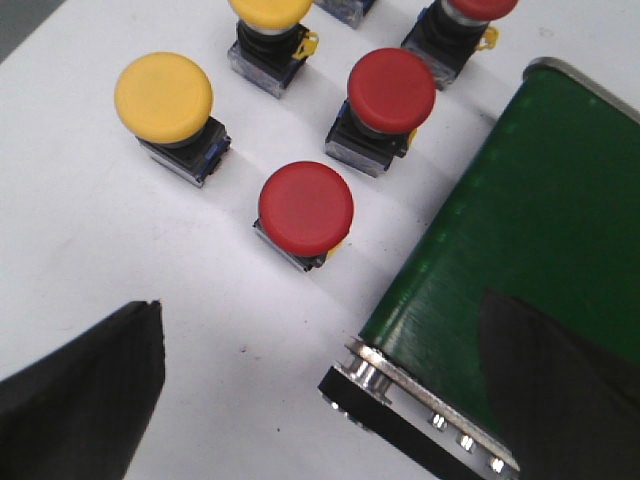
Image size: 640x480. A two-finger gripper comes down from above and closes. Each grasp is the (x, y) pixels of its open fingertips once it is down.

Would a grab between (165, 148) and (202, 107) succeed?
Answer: No

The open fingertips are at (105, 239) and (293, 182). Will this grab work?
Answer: No

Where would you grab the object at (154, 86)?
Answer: [[112, 150], [238, 97]]

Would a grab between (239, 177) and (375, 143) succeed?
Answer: No

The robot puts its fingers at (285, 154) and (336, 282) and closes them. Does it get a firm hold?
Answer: Yes

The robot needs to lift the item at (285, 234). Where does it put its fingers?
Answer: [[238, 200], [365, 242]]

